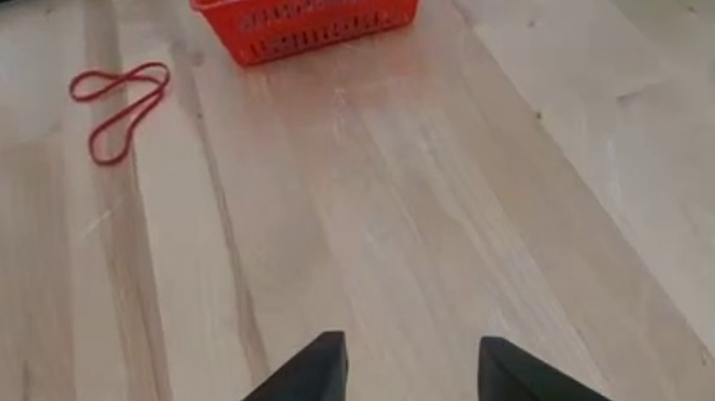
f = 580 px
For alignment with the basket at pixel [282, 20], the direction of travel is left.
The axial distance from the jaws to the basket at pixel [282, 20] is 0.293 metres.
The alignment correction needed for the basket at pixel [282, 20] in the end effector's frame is 0.062 metres to the left and 0.068 metres up.
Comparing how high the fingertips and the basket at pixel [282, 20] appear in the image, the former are lower.
